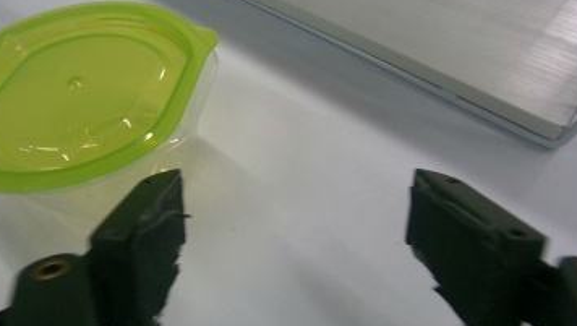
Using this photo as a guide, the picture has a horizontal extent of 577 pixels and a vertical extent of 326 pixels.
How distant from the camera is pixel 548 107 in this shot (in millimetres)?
187

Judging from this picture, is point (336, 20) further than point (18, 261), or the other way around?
point (336, 20)

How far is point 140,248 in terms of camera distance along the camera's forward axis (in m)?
0.065

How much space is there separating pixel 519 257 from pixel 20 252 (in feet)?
0.646

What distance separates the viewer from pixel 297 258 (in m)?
0.158

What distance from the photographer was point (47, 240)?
0.163 meters

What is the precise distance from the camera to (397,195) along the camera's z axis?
175 millimetres

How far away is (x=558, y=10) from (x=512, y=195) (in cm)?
14.1

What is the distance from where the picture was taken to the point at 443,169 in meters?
0.184

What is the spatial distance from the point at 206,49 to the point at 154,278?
109 mm

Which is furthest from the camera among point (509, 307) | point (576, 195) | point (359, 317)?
point (576, 195)

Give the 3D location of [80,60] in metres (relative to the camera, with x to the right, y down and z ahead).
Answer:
(-0.093, -0.046, 0.153)

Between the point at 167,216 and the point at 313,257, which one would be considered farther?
the point at 313,257

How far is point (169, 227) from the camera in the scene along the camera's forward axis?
81mm

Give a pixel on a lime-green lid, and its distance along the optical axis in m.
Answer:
(64,101), 0.141 m

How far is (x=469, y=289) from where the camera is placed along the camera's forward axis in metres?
0.076

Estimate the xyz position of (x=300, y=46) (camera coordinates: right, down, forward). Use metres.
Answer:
(0.008, -0.078, 0.239)

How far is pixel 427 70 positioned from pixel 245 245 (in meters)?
0.142
